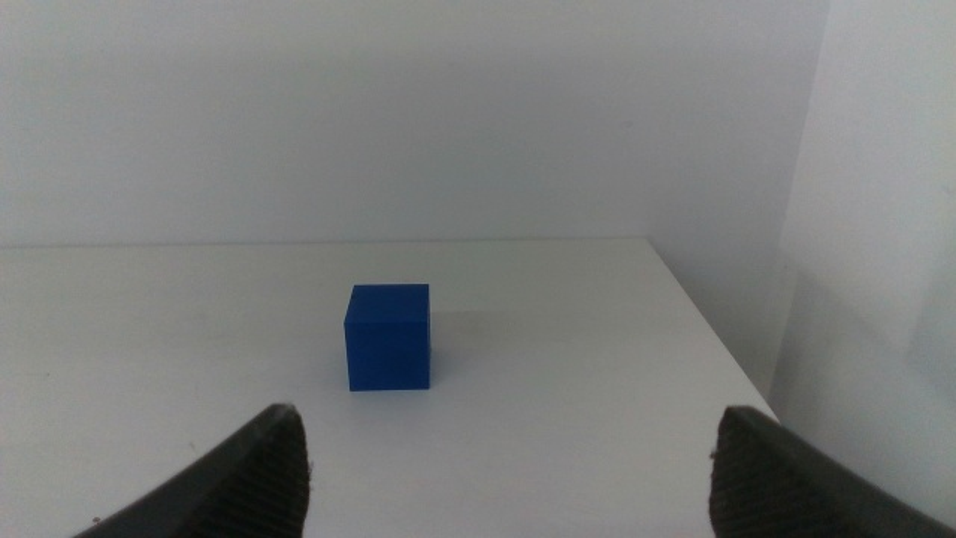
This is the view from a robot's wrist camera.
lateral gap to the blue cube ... 6.2 centimeters left
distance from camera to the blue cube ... 40.9 centimeters
